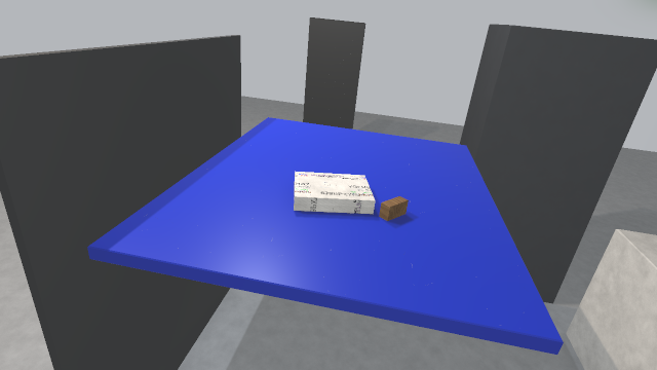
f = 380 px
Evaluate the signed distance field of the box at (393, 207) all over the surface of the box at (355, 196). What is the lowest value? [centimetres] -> 1.5
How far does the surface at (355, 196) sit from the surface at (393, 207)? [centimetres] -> 9.1
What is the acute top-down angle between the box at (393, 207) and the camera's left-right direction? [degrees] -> 40
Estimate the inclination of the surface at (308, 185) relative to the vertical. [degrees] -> 90
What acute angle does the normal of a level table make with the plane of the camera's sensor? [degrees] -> 25
